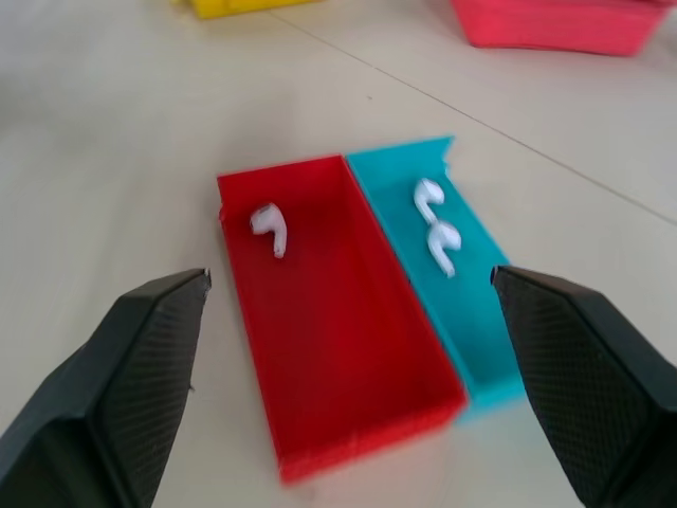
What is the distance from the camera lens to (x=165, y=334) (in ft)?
0.245

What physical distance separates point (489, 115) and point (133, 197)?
27.8 centimetres

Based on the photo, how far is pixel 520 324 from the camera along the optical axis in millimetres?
91

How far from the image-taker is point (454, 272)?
232 millimetres

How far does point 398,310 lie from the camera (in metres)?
0.212

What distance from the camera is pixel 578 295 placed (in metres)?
0.074

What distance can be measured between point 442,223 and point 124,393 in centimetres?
21.2

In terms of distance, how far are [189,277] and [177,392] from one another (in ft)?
0.081

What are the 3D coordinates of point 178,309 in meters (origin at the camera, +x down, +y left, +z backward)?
(0.010, 0.030, -0.081)

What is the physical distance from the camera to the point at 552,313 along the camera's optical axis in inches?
3.04

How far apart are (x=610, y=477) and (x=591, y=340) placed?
2.1cm

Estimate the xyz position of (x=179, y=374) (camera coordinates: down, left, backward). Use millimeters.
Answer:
(23, 30, -81)

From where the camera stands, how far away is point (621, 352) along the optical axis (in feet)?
0.204

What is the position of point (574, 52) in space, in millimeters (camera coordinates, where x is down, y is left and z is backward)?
(-207, -247, -421)

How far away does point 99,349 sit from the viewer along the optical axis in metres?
0.063

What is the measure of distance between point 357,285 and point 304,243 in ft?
0.136

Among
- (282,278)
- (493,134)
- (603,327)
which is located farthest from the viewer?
(493,134)

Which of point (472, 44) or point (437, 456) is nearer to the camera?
point (437, 456)

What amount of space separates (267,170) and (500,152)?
18.1cm

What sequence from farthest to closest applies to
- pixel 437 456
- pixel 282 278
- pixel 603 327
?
1. pixel 282 278
2. pixel 437 456
3. pixel 603 327

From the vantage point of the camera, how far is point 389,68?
0.385 m

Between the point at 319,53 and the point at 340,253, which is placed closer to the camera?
the point at 340,253

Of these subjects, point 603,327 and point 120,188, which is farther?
point 120,188
